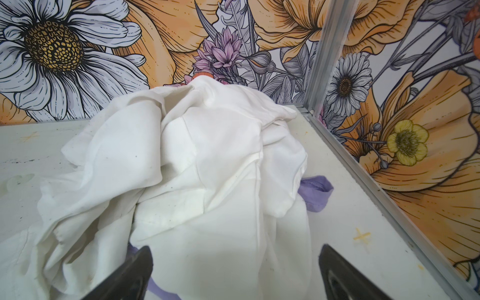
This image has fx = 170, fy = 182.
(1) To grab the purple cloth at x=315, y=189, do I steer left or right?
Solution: right
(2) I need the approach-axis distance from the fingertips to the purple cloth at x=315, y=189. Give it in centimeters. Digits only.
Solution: 8.8
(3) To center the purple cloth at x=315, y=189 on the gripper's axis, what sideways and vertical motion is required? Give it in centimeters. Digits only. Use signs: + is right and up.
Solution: 9.0, -2.3
